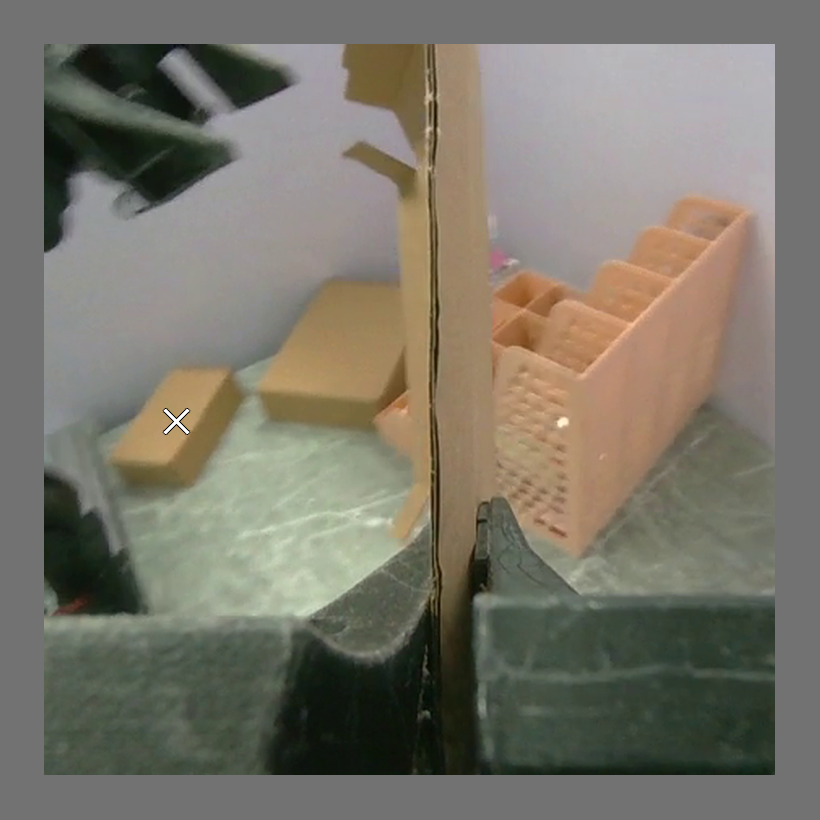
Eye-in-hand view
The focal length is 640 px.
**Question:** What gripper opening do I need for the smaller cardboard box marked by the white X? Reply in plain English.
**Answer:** 115 mm wide.

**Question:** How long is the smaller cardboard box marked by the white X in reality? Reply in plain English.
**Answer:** I'd guess 196 mm.

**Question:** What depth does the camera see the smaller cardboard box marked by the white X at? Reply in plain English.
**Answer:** Depth: 851 mm.

